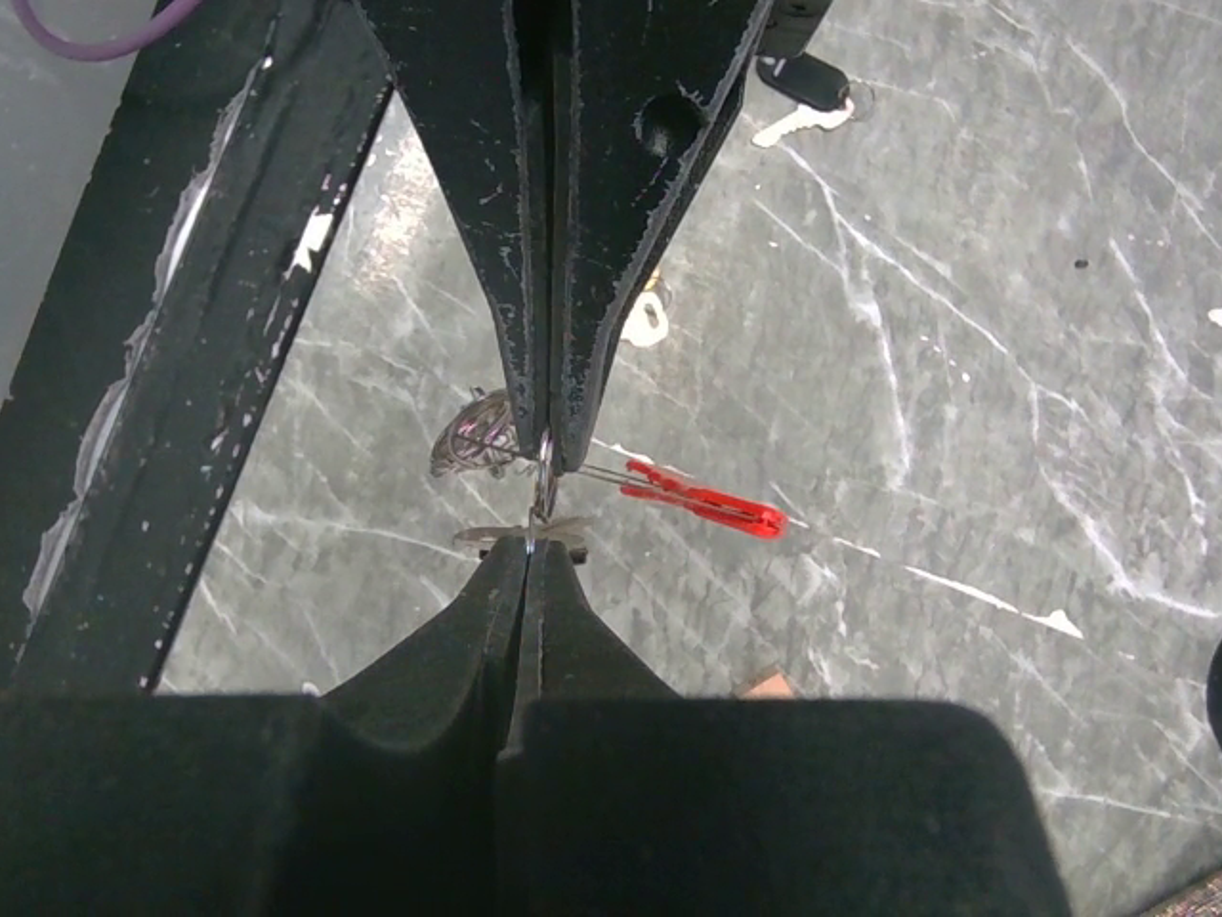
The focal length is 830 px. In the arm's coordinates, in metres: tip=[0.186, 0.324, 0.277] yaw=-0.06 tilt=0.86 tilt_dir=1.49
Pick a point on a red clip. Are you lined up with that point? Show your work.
Red clip: pixel (751, 516)
Where the gripper would land if it went straight down: (540, 486)
Gap right in the image ~ 0.107 m
Gap up in the image ~ -0.016 m
Image right, in the arm's axes = (cos(yaw), sin(yaw)) = (cos(-0.06), sin(-0.06)) = (0.998, -0.060)
Image up, in the arm's axes = (-sin(yaw), cos(yaw)) = (0.060, 0.998)
Move = gap right * image right + gap up * image up = 0.107 * (0.998, -0.060) + (-0.016) * (0.060, 0.998) = (0.106, -0.022) m
Target = tip + move = (0.186, 0.324) + (0.106, -0.022) = (0.292, 0.302) m
Distance to move = sqrt(0.106**2 + (-0.022)**2) = 0.108 m
Lined up (within 0.02 m)? 0.108 >= 0.02, so no
